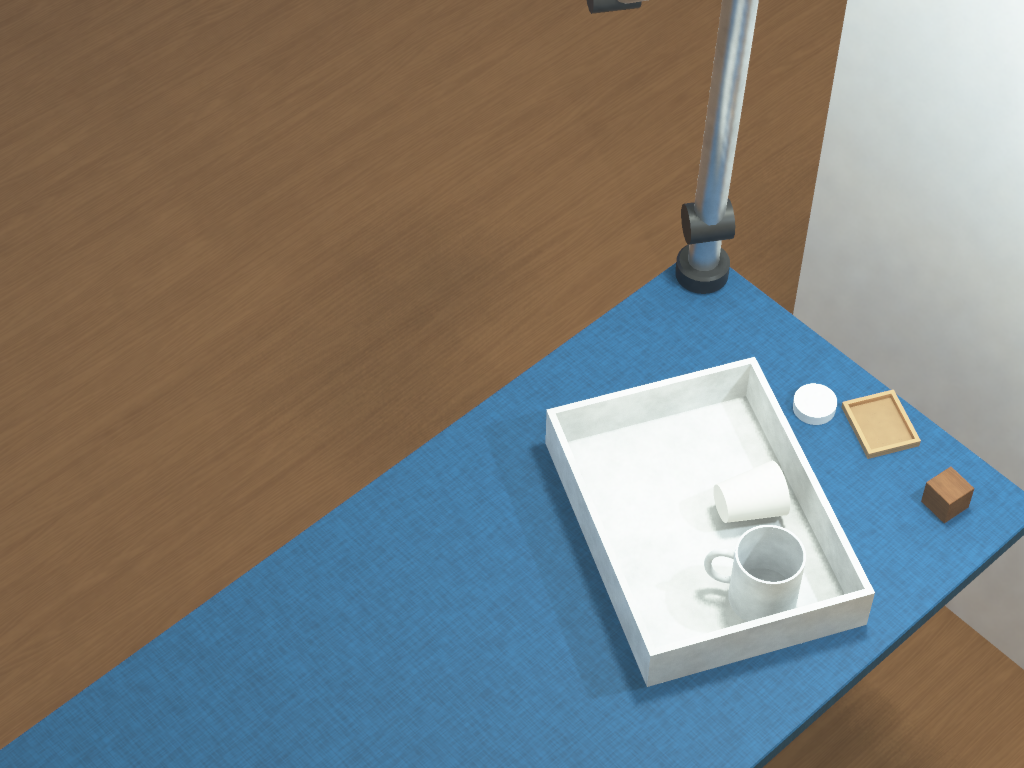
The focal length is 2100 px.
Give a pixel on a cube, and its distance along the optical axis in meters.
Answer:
(947, 494), 2.768 meters

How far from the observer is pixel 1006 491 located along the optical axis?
282.6cm

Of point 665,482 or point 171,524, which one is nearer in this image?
point 665,482

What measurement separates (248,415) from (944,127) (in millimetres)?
1509

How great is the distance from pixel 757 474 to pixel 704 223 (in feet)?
1.296

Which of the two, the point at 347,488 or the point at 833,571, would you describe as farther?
the point at 347,488

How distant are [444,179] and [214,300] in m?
0.550

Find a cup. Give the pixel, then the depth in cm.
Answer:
(753, 494), 273.9 cm

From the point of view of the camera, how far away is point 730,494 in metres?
2.739

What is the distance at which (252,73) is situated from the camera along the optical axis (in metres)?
4.486

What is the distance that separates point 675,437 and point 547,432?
0.587ft

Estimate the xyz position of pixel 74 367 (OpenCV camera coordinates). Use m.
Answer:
(-0.829, -0.031, 3.986)

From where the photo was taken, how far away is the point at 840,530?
2694mm

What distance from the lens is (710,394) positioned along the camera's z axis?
2.890 m

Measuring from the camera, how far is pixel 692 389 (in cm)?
286.7

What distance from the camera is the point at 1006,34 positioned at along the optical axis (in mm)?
2783

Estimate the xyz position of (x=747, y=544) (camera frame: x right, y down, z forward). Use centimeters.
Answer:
(30.0, 20.5, 268.2)

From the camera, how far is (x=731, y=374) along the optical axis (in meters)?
2.869

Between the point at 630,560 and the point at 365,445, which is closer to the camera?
the point at 630,560
